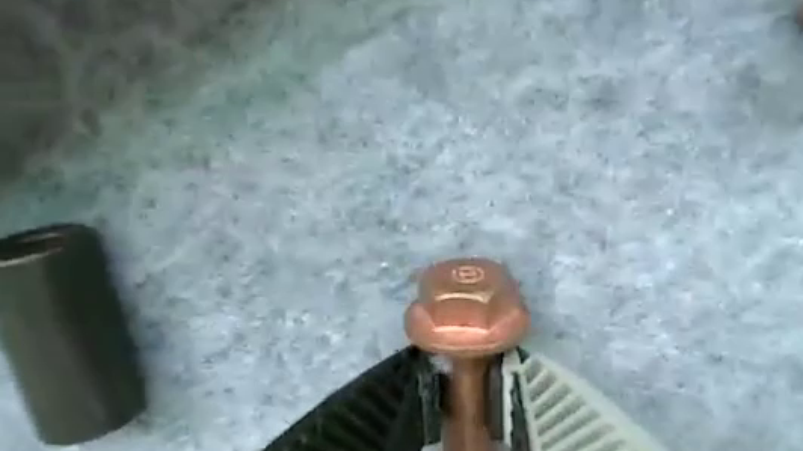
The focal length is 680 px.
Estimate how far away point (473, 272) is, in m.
0.117
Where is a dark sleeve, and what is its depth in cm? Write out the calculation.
Location: (68, 331)
Endpoints: (30, 229), (99, 436)
Apparent size = √((99 − 30)² + (436 − 229)²) = 218 px
Physical size ≈ 3.8 cm
Distance = focal length × physical size / apparent size = 680 × 3.8 / 218 = 11.9 cm
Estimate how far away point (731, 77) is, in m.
0.108
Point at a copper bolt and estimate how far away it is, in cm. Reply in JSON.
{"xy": [470, 406], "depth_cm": 12.0}
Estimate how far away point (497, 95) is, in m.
0.110
